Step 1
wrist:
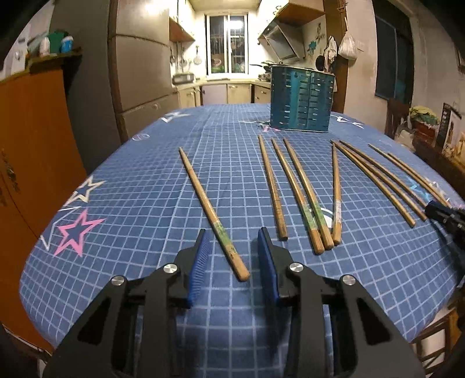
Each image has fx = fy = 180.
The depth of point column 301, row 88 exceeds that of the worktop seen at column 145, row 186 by 4 in.
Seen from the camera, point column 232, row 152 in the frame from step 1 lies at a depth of 10 in.
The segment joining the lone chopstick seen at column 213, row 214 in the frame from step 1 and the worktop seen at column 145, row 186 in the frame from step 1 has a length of 4 in.
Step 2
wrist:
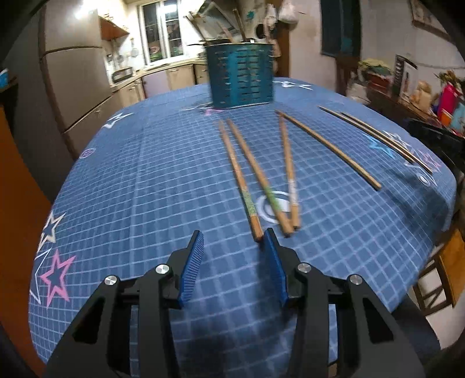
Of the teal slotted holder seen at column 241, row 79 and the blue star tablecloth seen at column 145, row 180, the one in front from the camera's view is the blue star tablecloth.
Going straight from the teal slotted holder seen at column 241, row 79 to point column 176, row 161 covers 9 in.
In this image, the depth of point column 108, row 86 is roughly 28 in.
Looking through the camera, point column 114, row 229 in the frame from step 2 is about 6 in away.
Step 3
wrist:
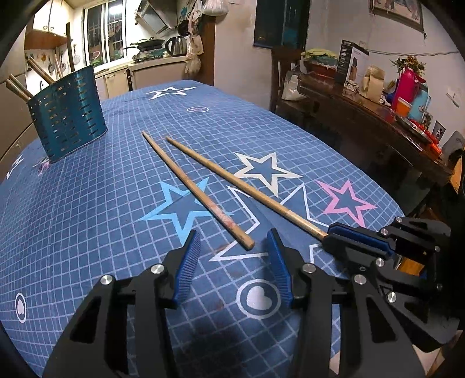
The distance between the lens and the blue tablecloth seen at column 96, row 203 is 6 in.
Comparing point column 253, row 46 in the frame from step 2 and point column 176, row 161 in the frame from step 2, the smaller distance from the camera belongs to point column 176, row 161 in the frame from step 2.
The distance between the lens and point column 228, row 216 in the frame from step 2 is 6 in.
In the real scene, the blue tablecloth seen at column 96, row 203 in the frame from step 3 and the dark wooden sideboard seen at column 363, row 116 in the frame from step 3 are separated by 32 in, point to point.
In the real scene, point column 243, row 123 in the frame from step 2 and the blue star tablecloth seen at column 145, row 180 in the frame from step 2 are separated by 7 in, point to point.
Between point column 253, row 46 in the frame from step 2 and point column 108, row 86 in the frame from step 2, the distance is 38 in.
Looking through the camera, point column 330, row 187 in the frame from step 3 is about 7 in away.
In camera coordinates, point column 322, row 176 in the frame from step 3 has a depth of 7 in.
